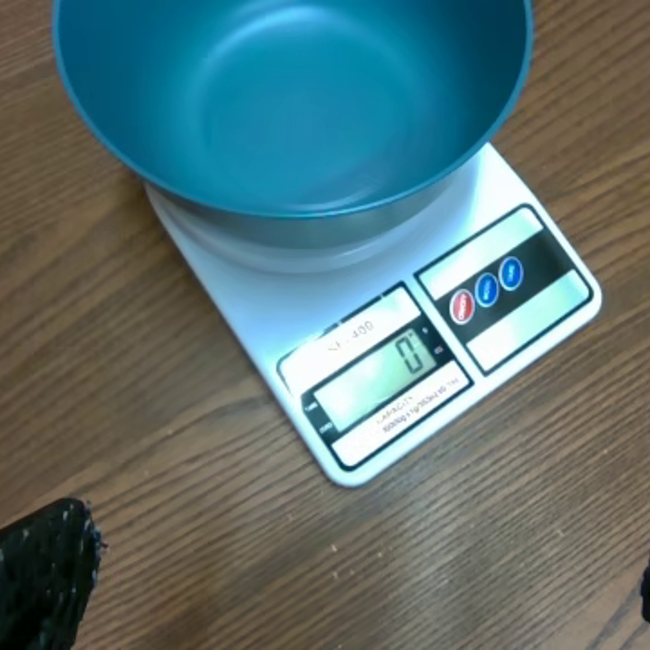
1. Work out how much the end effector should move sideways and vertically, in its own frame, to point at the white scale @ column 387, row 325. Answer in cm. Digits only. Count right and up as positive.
0.2, -4.0
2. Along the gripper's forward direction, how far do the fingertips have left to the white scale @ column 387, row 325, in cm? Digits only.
16.0
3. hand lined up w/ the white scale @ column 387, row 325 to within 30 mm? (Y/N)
N.
